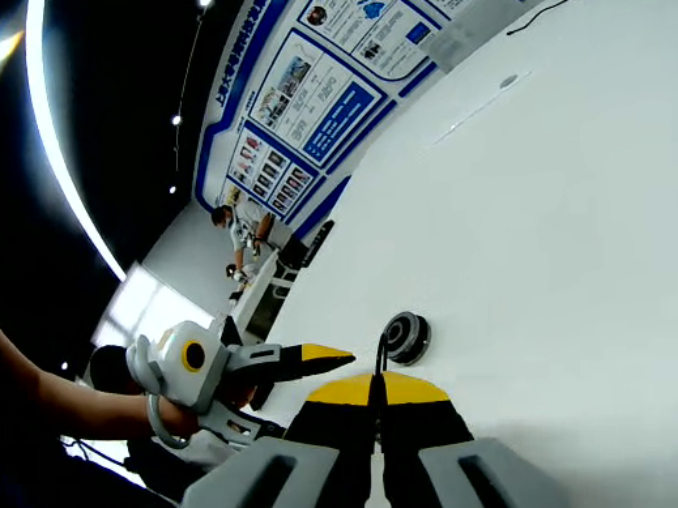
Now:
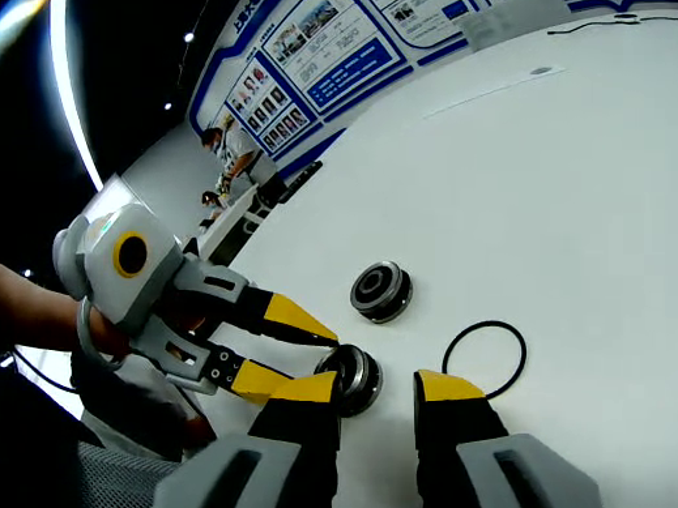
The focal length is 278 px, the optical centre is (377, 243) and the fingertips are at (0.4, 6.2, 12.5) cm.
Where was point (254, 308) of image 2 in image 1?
[293, 358]
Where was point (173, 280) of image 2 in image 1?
[226, 366]
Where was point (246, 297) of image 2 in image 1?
[284, 353]
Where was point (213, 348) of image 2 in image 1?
[263, 422]
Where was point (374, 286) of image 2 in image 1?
[397, 336]
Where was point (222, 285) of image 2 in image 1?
[265, 354]
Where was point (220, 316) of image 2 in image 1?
[268, 381]
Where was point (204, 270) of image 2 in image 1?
[248, 351]
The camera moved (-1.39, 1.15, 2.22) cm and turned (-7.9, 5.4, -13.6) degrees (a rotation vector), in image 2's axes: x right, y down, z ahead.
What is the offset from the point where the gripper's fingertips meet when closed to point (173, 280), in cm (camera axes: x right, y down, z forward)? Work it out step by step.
In image 1: (226, 366)
Lens distortion: too large to triangulate
Depth by eye ≈ 15.5 cm
Right of the camera ≈ -14.4 cm
Down from the camera ≈ 2.6 cm
Offset = (right, down, depth) − fingertips = (-14.4, 2.6, 15.5) − (0.4, 6.2, 12.5) = (-14.8, -3.6, 3.0) cm
Between the fingers? no
